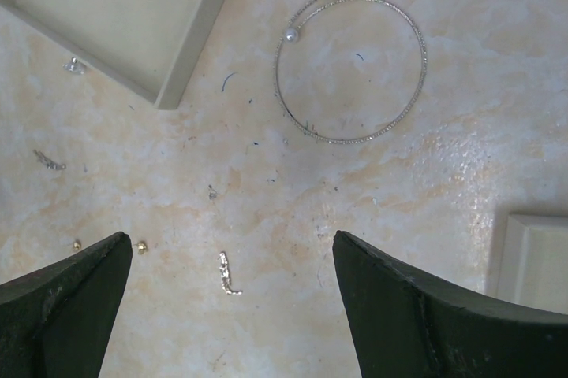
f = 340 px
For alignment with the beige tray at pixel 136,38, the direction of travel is left.
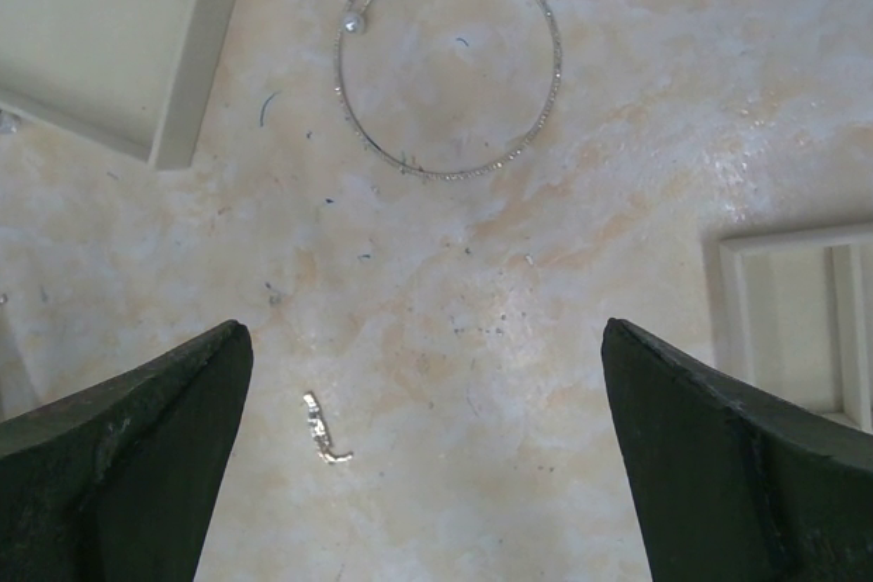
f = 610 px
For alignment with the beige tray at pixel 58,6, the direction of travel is left.
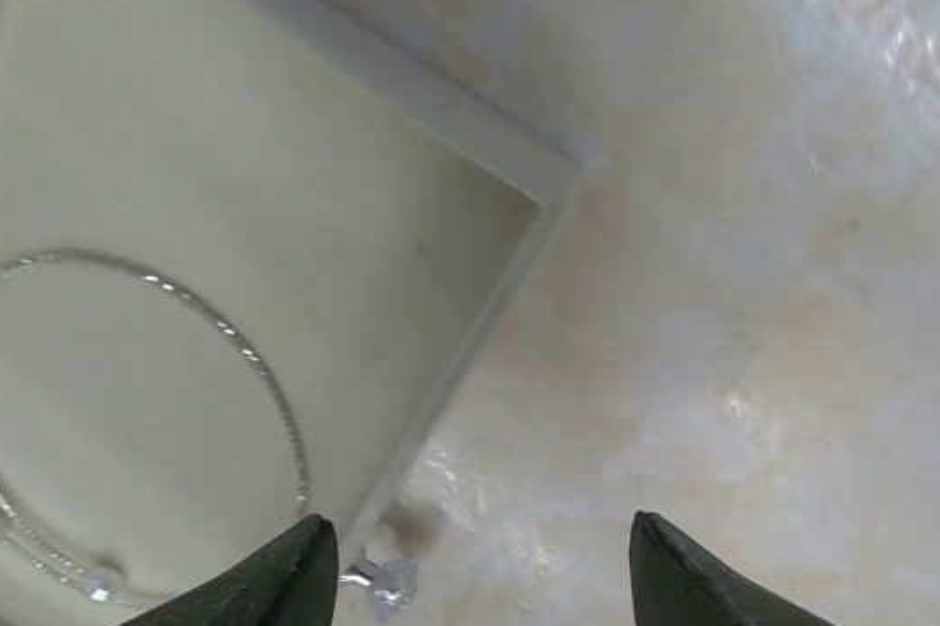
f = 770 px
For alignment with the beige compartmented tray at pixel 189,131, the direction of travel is left.
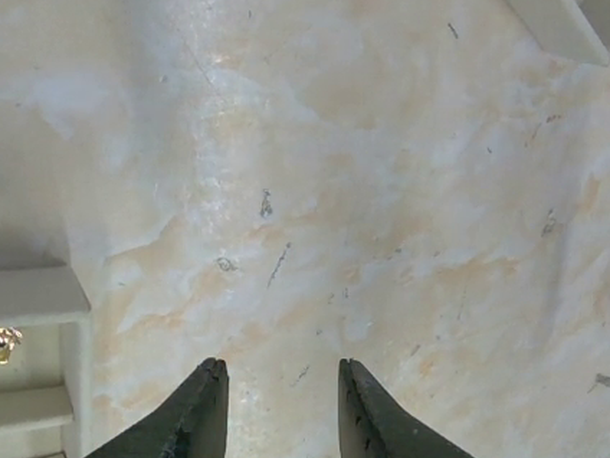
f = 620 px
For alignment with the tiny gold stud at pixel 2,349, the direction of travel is left.
